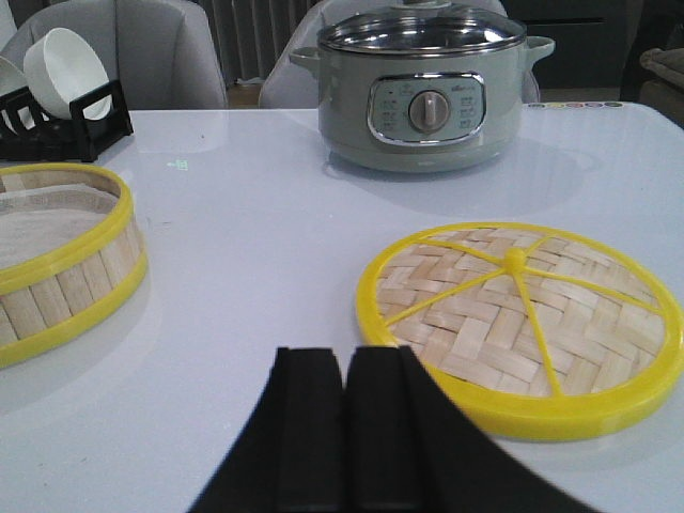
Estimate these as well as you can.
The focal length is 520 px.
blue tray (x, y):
not in frame
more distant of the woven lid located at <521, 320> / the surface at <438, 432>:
the woven lid located at <521, 320>
